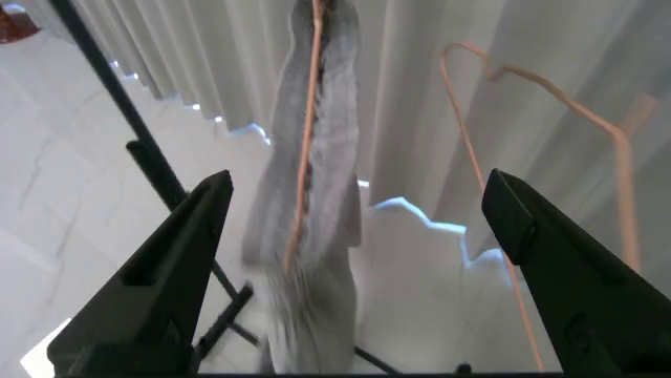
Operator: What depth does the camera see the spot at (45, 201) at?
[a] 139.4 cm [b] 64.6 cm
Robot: a
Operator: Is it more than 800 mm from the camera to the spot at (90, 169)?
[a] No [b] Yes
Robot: b
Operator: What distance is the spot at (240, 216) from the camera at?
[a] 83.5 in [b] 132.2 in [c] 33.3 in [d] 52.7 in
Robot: d
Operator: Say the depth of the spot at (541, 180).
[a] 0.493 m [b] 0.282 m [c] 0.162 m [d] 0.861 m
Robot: d
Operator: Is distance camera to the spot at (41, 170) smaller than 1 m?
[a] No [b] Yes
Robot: a
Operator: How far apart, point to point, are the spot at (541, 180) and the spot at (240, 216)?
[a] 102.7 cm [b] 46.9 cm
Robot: a
